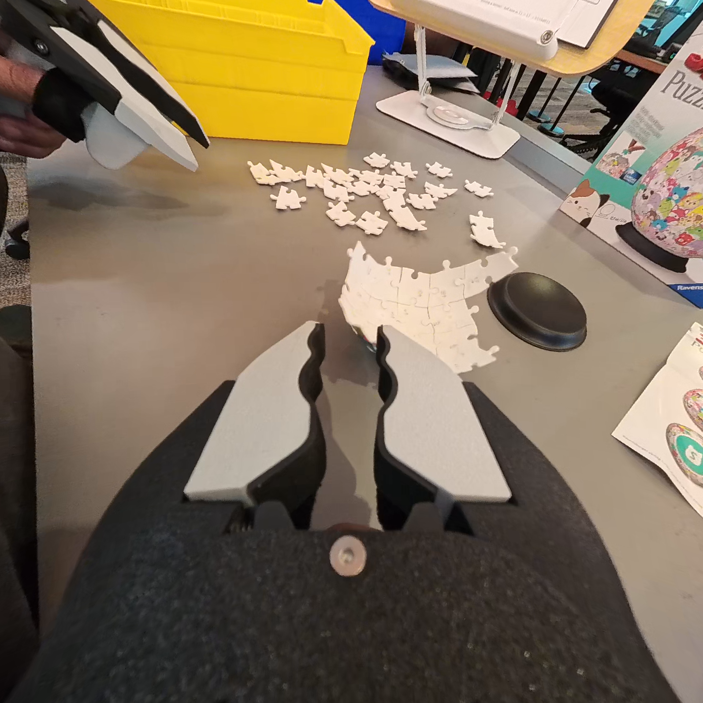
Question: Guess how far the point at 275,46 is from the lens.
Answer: 292 mm.

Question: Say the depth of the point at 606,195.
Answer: 346 mm.

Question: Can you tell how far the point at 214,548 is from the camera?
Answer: 50 mm.

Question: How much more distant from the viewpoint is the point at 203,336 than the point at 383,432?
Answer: 124 mm.

